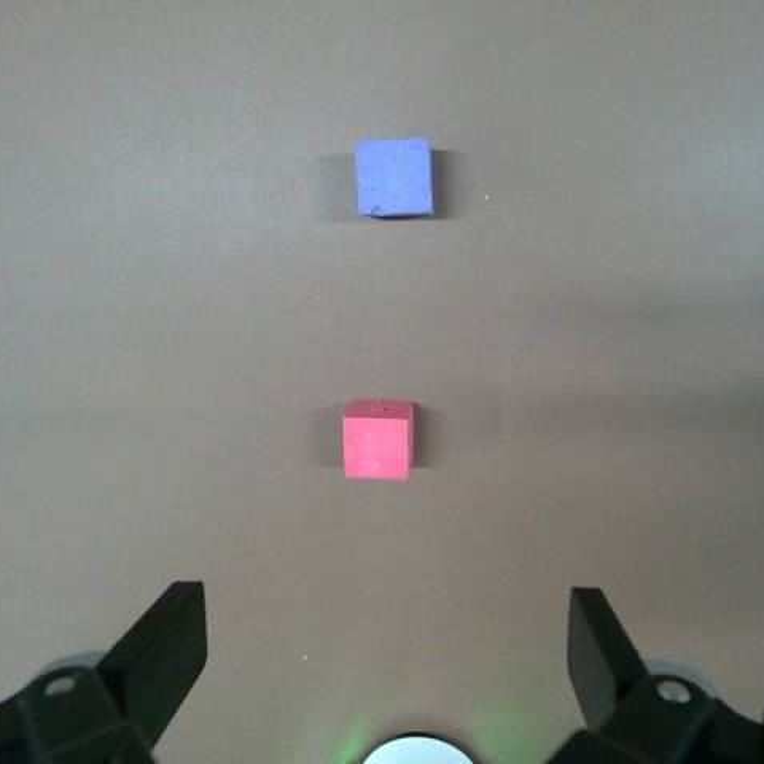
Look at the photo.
1. Sorting the red cube at pixel (379, 440) and the purple cube at pixel (393, 175) by pixel row counted from the top, smallest first, which ends up first in the list: the purple cube at pixel (393, 175) or the red cube at pixel (379, 440)?
the purple cube
2. Scanning this photo from top to bottom, which of the purple cube at pixel (393, 175) or the red cube at pixel (379, 440) do you reach last?
the red cube
